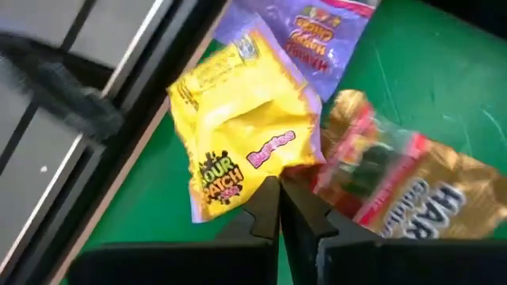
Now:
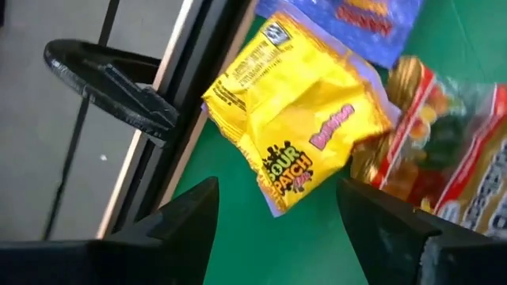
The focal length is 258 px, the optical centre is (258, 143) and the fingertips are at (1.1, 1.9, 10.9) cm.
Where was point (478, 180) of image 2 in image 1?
[389, 210]
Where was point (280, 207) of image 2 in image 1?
[203, 215]
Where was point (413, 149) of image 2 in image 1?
[343, 172]
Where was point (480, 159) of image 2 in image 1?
[395, 192]
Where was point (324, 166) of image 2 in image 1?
[253, 184]
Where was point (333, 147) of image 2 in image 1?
[267, 168]
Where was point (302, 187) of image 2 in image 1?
[228, 200]
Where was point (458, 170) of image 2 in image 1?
[375, 198]
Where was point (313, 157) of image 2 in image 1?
[245, 173]
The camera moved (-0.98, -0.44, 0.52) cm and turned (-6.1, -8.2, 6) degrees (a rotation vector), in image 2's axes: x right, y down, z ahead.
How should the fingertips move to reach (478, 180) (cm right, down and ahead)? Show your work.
Match in image 1: (389, 210)
Lens distortion: small
Corrected for the turn = (389, 210) rotated by (6.1, 8.2, -6) degrees = (442, 169)
Parallax in x = 442 - 478 = -36 px
Pixels from centre = 442 - 258 = 184 px
Depth = (focal length * move right - pixels from centre * move ahead) / parallax = (258 * (-0.98) - 184 * 0.52) / (-36) = (-252.84 - 95.68) / (-36) = -348.52 / (-36) = 9.7 cm
Right of the camera = (x - centre x) * depth / focal length = (478 - 258) * 9.7 / 258 = 8.3 cm
Down from the camera = (y - centre y) * depth / focal length = (180 - 143) * 9.7 / 258 = 1.4 cm
Offset = (right, down, depth) - fingertips = (8.3, 1.4, 9.7) - (1.1, 1.9, 10.9) = (7.2, -0.5, -1.2) cm
Between the fingers? no
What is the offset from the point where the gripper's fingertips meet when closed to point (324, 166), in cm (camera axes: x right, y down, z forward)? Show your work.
Match in image 1: (253, 184)
Lens distortion: small
Corrected for the turn = (253, 184) rotated by (6.1, 8.2, -6) degrees = (293, 155)
Parallax in x = 293 - 324 = -31 px
Pixels from centre = 293 - 258 = 35 px
Depth = (focal length * move right - pixels from centre * move ahead) / parallax = (258 * (-0.98) - 35 * 0.52) / (-31) = (-252.84 - 18.2) / (-31) = -271.04 / (-31) = 8.7 cm
Right of the camera = (x - centre x) * depth / focal length = (324 - 258) * 8.7 / 258 = 2.2 cm
Down from the camera = (y - centre y) * depth / focal length = (166 - 143) * 8.7 / 258 = 0.8 cm
Offset = (right, down, depth) - fingertips = (2.2, 0.8, 8.7) - (1.1, 1.9, 10.9) = (1.1, -1.1, -2.2) cm
Between the fingers? maybe
